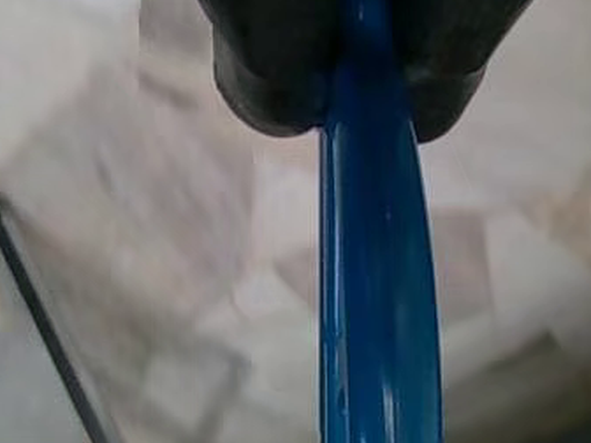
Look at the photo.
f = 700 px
What is the depth value of pixel (340, 188)?
Around 7.0cm.
Checking: how far is pixel (326, 74) from my camera right now?
Around 7.6cm.
Say how far pixel (400, 373) is from pixel (352, 20).
Around 3.6cm.
Verify: pixel (37, 238) has smaller depth from the camera than pixel (400, 373). (yes/no)
No.
please estimate depth for pixel (259, 276)
Around 92.0cm.
camera to pixel (352, 20) distance pls
Around 7.1cm.
What is the true 3D distance from pixel (87, 43) to pixel (326, 74)?
Around 68.5cm.
Please give distance of pixel (340, 188) from pixel (259, 276).
Around 85.4cm.
